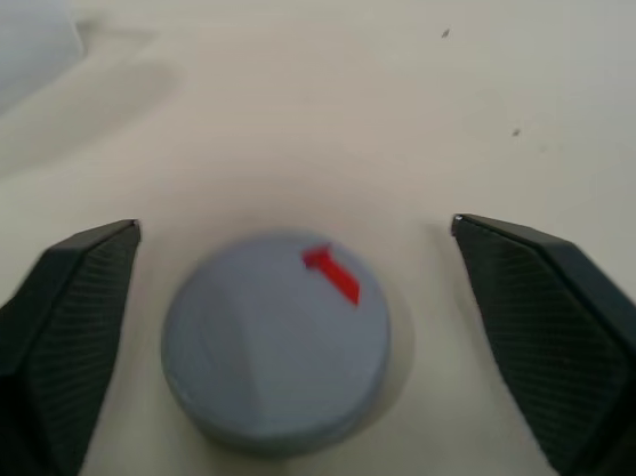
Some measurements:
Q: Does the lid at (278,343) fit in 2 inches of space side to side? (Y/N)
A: Y
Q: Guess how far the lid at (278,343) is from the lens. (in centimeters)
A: 7.9 centimeters
